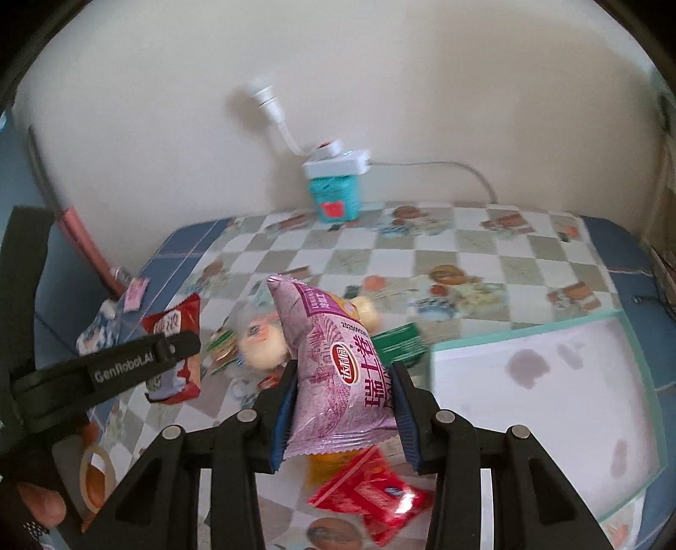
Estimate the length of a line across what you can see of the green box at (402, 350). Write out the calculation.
Actual span ~ 4.5 cm
Edges: (393, 328), (409, 367)
Apparent span = sqrt((409 - 393)**2 + (367 - 328)**2) = 42 px
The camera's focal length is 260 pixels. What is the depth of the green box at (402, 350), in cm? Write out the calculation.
Distance = focal length * actual span / apparent span = 260 * 4.5 / 42 = 27.9 cm
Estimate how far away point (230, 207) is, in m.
0.606
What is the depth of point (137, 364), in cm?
8.0
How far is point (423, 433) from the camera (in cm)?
7.1
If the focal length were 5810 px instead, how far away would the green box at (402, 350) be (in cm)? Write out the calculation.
Distance = focal length * actual span / apparent span = 5810 * 4.5 / 42 = 622.5 cm
